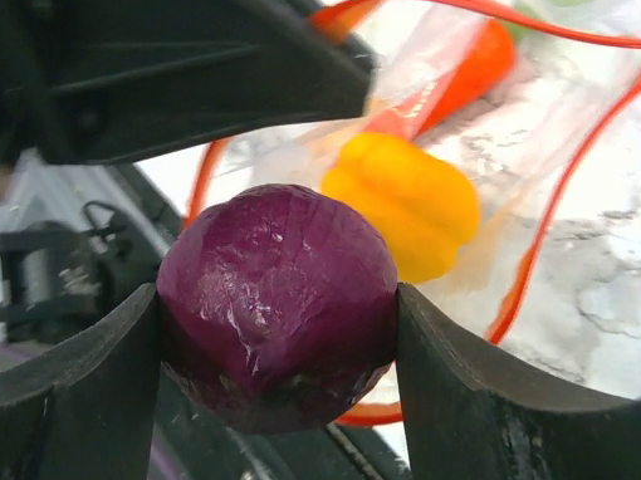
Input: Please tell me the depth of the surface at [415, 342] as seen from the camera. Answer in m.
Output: Approximately 0.113m.
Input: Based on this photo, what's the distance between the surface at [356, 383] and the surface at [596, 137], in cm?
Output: It comes to 23.8cm.
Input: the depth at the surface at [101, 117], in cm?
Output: Maybe 12.4cm.
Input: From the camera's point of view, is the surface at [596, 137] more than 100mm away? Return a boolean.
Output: true
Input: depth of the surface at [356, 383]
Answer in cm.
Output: The surface at [356, 383] sits about 13.0cm away.
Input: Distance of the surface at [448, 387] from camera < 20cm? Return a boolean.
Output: true
